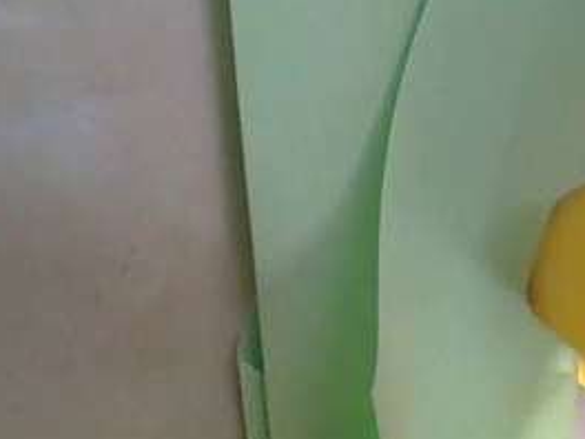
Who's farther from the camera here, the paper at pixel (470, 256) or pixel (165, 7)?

paper at pixel (470, 256)

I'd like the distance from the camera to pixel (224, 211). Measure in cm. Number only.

7.9

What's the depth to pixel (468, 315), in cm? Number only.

10.4

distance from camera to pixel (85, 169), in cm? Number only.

6.8

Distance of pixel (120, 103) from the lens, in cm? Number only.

7.0

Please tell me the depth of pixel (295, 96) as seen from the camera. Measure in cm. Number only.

8.3

